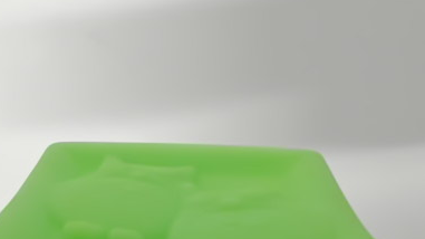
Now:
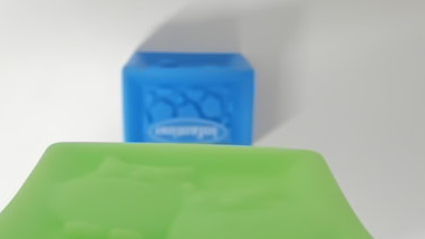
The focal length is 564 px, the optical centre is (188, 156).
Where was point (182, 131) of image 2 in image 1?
out of view
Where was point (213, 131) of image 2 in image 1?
out of view
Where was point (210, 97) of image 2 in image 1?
out of view
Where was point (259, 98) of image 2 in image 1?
out of view
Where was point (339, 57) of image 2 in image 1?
out of view
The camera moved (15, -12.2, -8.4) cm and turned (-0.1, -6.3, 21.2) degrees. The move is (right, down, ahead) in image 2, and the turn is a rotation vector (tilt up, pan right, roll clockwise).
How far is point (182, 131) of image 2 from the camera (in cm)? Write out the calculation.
In image 1: out of view, so can't triangulate
Estimated depth: about 23.3 cm
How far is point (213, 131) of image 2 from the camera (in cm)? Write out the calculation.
In image 1: out of view, so can't triangulate
Estimated depth: about 23.3 cm
